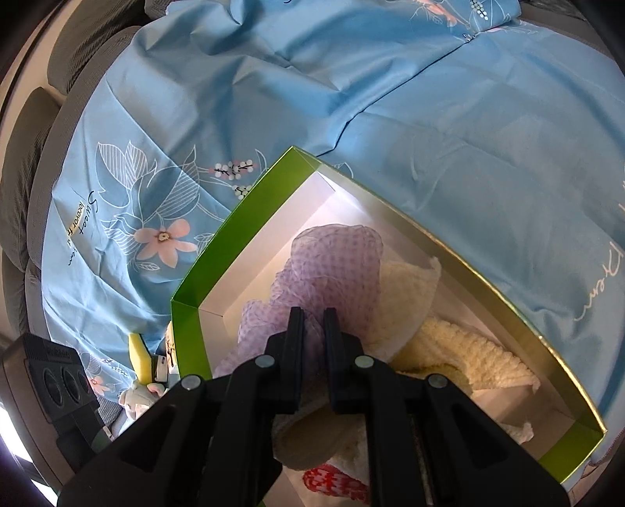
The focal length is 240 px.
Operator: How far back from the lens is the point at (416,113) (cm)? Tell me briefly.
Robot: 22.0 cm.
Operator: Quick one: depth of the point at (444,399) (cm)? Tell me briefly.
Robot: 5.5 cm, roughly.
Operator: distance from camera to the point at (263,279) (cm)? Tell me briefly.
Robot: Roughly 24.9 cm from the viewpoint.
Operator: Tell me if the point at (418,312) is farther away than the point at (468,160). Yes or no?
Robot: no
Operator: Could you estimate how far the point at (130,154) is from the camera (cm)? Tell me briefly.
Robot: I'd estimate 20.5 cm.
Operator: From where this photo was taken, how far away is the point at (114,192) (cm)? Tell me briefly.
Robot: I'd say 22.3 cm.
